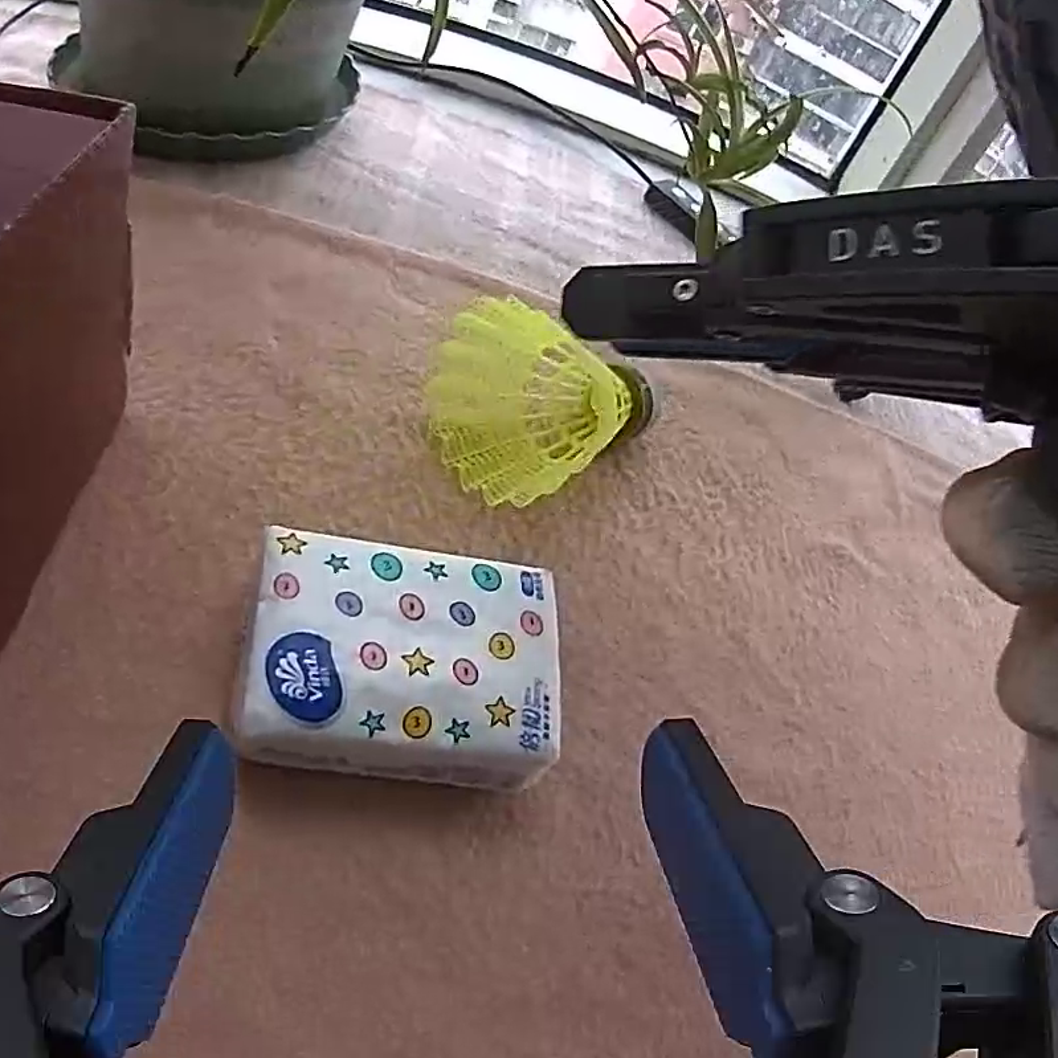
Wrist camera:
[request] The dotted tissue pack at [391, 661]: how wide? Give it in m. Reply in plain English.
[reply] From the image, the width of the dotted tissue pack at [391, 661] is estimated at 0.072 metres.
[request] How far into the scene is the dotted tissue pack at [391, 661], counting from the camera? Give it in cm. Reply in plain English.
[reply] The camera sees the dotted tissue pack at [391, 661] at a depth of 17.7 centimetres.
